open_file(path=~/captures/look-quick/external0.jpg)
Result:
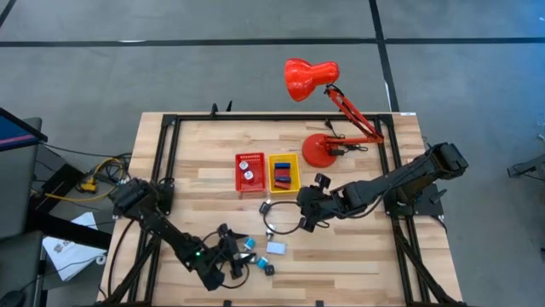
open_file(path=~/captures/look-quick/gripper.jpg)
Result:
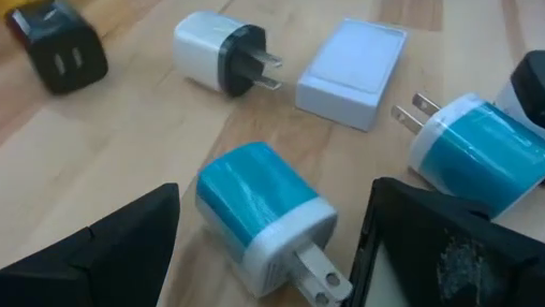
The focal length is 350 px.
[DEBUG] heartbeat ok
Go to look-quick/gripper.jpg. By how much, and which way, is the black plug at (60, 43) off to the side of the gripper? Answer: About 0.10 m to the left, I think.
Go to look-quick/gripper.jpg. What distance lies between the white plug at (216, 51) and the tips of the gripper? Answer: It's 0.08 m.
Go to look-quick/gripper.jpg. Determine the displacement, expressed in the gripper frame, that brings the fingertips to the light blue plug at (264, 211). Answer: About 0.01 m to the left, 0.00 m down and 0.01 m back.
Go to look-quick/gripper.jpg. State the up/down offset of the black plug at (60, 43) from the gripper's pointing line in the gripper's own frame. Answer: I'd say 0.04 m up.
